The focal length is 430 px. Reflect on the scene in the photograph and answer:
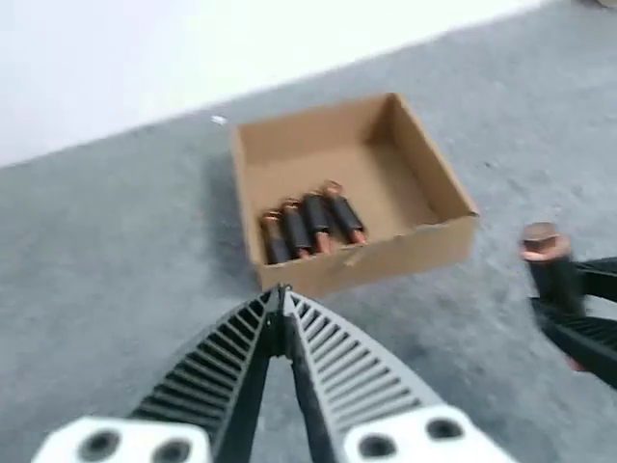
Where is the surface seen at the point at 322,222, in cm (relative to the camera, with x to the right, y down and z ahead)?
(1.1, -0.7, 33.3)

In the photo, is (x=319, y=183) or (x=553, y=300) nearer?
(x=553, y=300)

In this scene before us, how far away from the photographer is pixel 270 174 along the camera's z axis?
0.396m

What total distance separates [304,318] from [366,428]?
42 millimetres

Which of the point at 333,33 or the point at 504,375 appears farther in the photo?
the point at 333,33

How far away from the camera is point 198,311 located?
31.8 cm

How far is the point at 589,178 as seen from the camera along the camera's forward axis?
35.0 cm

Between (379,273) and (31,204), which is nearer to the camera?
(379,273)

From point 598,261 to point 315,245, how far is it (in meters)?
0.185

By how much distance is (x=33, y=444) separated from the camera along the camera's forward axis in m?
0.271

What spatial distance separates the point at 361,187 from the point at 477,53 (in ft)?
0.765

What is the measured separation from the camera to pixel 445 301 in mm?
300

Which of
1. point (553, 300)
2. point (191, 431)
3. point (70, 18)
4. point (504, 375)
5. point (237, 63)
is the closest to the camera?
point (191, 431)

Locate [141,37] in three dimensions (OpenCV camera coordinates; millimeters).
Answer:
(-157, -182, 412)

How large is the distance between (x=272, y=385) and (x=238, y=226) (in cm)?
14.0

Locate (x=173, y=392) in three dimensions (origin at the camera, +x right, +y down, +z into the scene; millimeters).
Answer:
(-28, 33, 89)

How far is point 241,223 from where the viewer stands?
1.202 ft

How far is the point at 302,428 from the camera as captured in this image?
10.13 inches

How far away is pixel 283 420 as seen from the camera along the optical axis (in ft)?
0.858

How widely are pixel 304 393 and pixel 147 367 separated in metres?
0.230

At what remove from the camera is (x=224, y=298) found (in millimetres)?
321

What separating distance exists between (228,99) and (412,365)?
1.138 ft

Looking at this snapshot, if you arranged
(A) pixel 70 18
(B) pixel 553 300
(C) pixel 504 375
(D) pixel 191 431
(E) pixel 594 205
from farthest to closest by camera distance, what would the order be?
(A) pixel 70 18 → (E) pixel 594 205 → (C) pixel 504 375 → (B) pixel 553 300 → (D) pixel 191 431
